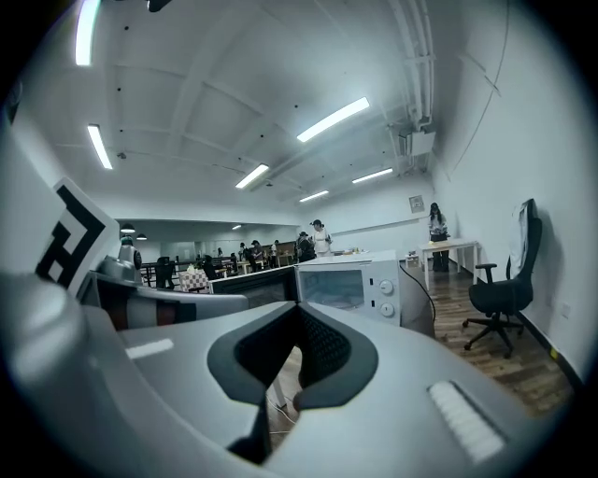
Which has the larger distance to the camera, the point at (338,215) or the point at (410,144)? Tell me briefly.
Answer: Looks like the point at (338,215).
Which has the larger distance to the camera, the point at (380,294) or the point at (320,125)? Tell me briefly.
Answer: Looks like the point at (320,125).
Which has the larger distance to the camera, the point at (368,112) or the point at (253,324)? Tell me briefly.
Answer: Looks like the point at (368,112).
